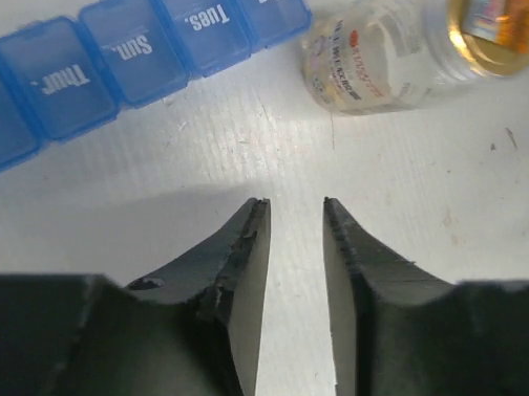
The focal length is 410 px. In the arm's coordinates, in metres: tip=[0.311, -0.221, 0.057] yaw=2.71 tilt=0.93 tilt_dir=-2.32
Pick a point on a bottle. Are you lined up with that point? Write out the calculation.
Bottle: pixel (437, 33)
Spot straight below the gripper: (257, 195)
Error right in the picture ≈ 0.027 m
Error up in the picture ≈ 0.056 m
Picture right, in the arm's axes = (cos(yaw), sin(yaw)) = (cos(2.71), sin(2.71)) = (-0.908, 0.418)
Picture up, in the arm's axes = (-sin(yaw), cos(yaw)) = (-0.418, -0.908)
Move = error right * picture right + error up * picture up = 0.027 * (-0.908, 0.418) + 0.056 * (-0.418, -0.908) = (-0.048, -0.040) m
Goal = tip + move = (0.311, -0.221) + (-0.048, -0.040) = (0.263, -0.261) m
Distance to move = sqrt((-0.048)^2 + (-0.040)^2) = 0.062 m
Lined up (within 0.02 m)? 0.062 >= 0.02, so no
